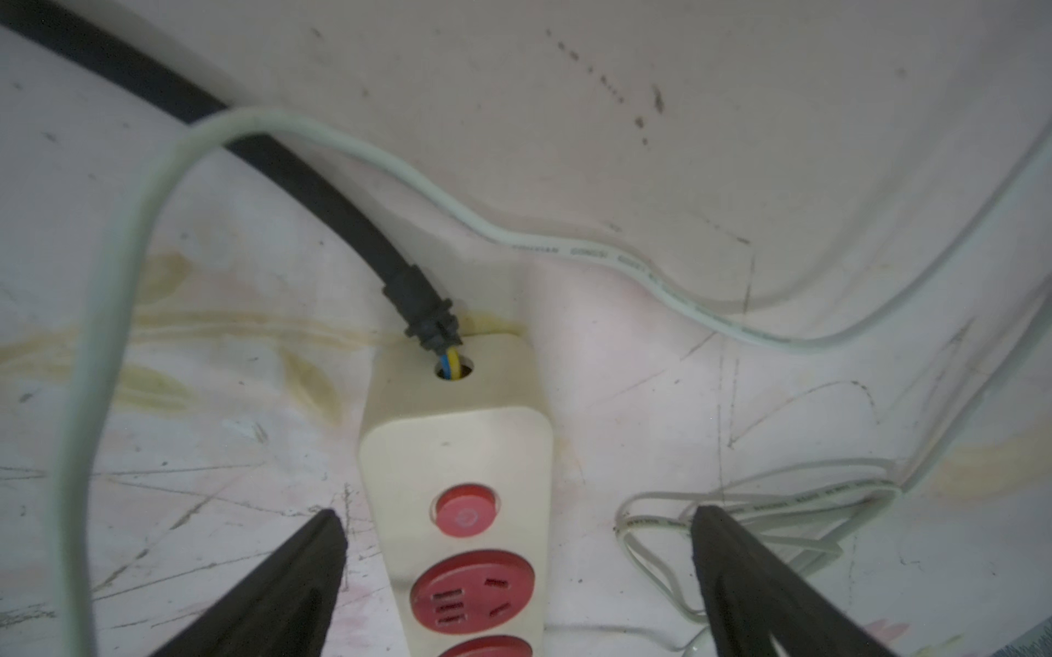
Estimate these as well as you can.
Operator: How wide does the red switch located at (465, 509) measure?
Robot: 1.6 cm
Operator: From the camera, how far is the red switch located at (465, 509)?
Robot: 9.9 cm
